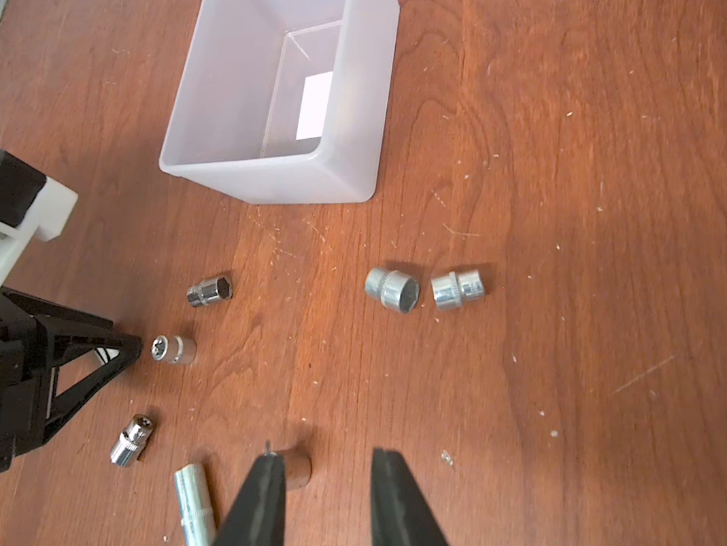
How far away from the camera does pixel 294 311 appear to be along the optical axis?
0.270 m

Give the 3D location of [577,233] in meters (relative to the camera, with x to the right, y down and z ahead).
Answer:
(0.096, -0.018, 0.215)

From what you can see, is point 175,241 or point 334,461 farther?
point 175,241

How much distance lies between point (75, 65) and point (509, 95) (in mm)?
491

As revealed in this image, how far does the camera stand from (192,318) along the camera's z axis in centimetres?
30.5

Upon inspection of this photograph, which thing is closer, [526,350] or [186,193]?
[526,350]

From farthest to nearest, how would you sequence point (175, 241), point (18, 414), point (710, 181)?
1. point (175, 241)
2. point (18, 414)
3. point (710, 181)

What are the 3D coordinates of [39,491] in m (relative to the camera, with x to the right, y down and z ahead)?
(-0.234, 0.146, 0.331)

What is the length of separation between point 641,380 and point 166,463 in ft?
0.845

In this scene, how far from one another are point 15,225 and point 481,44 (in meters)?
0.266

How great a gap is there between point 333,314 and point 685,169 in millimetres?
176

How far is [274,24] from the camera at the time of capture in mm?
314

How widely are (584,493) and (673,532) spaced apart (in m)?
0.029

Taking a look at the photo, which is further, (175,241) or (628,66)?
(175,241)

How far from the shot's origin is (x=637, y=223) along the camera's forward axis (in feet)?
0.677

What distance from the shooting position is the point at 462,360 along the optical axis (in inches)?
8.86

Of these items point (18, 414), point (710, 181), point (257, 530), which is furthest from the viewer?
point (18, 414)

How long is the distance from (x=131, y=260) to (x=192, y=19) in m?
0.219

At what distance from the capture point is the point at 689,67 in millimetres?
210

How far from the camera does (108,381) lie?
1.006ft

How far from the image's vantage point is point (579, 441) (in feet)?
0.657

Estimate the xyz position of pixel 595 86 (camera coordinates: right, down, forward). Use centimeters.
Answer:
(11.3, -8.6, 22.5)

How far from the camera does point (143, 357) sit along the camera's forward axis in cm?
31.7
